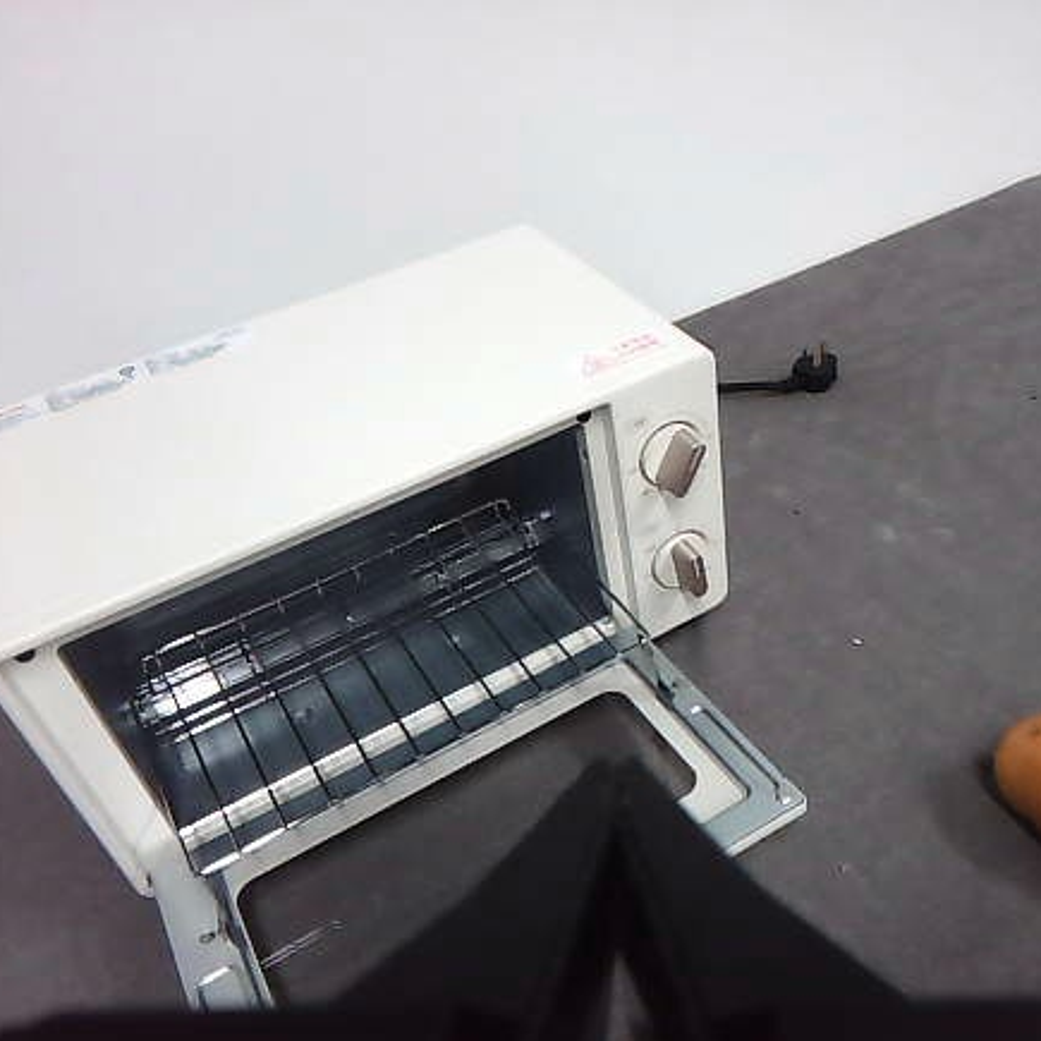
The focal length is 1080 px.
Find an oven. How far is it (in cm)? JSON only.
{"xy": [312, 513], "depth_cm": 47.5}
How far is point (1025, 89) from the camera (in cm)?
103.5
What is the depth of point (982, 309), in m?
0.925
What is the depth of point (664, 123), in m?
0.867
